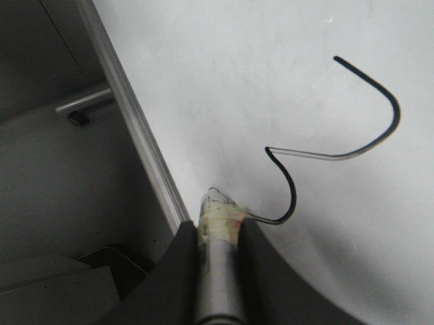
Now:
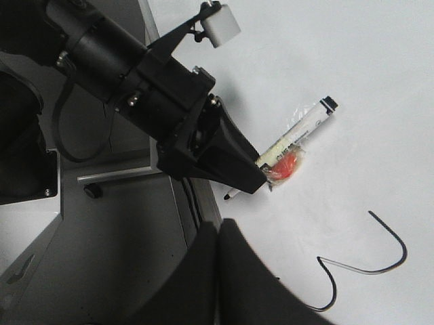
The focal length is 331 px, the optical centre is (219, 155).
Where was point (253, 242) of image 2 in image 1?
[187, 143]
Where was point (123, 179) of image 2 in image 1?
[105, 100]
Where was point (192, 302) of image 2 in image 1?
on the gripper
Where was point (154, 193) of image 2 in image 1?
hidden
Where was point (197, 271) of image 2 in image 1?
on the gripper
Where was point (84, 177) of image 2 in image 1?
[61, 106]
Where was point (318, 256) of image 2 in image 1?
[266, 147]
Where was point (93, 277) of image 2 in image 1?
[101, 202]
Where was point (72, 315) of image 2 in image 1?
[90, 240]
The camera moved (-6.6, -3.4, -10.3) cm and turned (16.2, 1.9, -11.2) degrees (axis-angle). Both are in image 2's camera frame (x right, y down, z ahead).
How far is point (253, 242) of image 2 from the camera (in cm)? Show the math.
Match in image 1: (187, 143)
Lens distortion: small
Corrected for the turn = (187, 143) rotated by (-16.2, -1.9, 11.2) degrees = (169, 230)
Parallax in x = 169 - 253 = -84 px
Pixels from centre = 169 - 219 = -50 px
Depth = (focal length · move right - pixels from centre · move ahead) / parallax = (331 · (-6.6) - (-50) · (-10.3)) / (-84) = (-2184.6 - 515) / (-84) = -2699.6 / (-84) = 32.1 cm
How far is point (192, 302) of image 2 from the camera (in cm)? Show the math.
Match in image 1: it moves with the camera, so can't triangulate
Depth ≈ 6.7 cm
